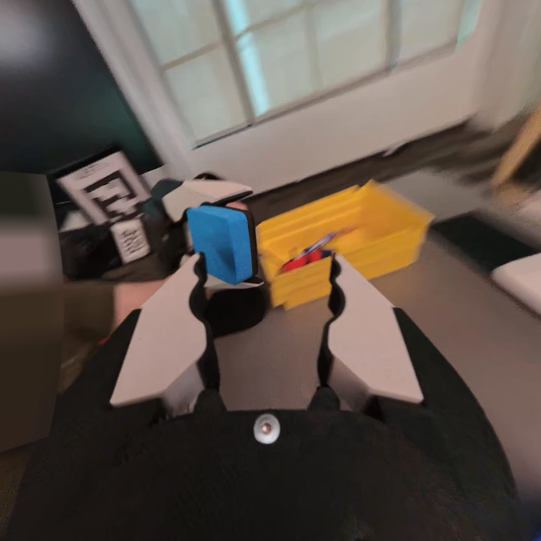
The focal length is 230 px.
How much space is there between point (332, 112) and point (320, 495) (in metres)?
3.092

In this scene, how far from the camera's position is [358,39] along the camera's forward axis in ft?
7.225

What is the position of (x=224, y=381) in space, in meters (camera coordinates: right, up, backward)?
(-0.079, -0.189, -0.387)

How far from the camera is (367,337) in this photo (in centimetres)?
7.6

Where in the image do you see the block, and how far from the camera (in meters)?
[222,243], 0.148 meters

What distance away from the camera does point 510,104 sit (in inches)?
89.70

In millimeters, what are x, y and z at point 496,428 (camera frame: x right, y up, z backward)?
(250, -176, -252)

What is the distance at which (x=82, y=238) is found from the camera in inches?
7.82

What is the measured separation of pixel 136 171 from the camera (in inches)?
31.73

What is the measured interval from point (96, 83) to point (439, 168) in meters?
2.663

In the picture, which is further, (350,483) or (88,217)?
(88,217)

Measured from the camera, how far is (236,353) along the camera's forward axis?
42.4 cm

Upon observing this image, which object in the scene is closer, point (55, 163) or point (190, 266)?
point (190, 266)

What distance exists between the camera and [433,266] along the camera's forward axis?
1.430 ft

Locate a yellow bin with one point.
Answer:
[380, 234]

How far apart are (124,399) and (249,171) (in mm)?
2964

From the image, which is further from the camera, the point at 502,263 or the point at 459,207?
the point at 459,207

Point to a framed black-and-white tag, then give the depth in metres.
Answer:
(99, 190), 0.720 metres

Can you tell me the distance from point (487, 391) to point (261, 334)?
1.073 ft

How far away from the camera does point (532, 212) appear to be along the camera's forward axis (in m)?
0.288
